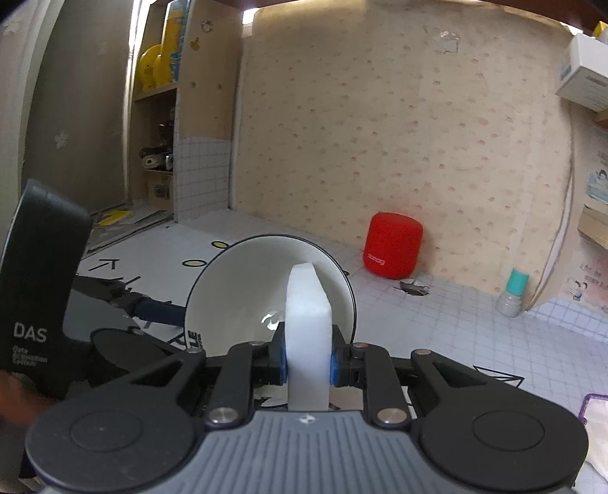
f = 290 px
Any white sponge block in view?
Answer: yes
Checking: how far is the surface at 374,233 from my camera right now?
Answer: 37.6 cm
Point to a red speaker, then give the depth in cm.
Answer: 392,246, 36.2 cm
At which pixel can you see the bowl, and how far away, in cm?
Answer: 242,288, 18.2 cm
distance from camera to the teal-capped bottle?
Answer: 29.8 cm
